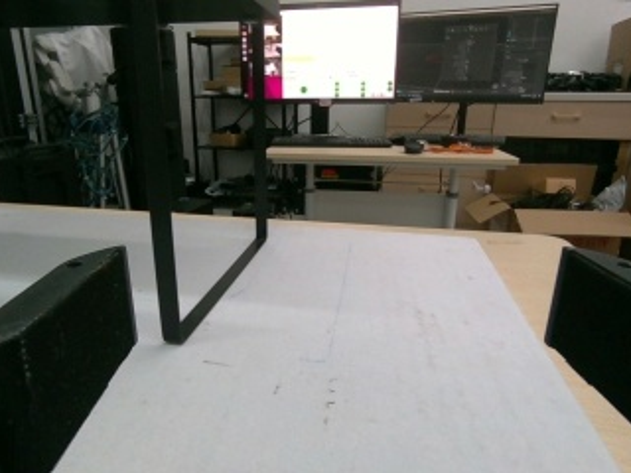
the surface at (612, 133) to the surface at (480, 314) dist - 2.493 m
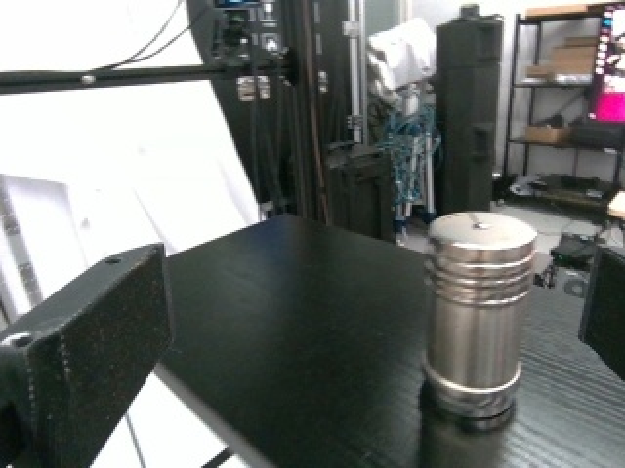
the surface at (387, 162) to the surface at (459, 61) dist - 0.665 m
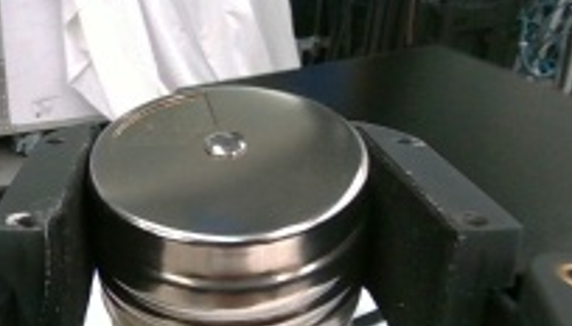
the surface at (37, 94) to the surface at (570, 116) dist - 1.716 m
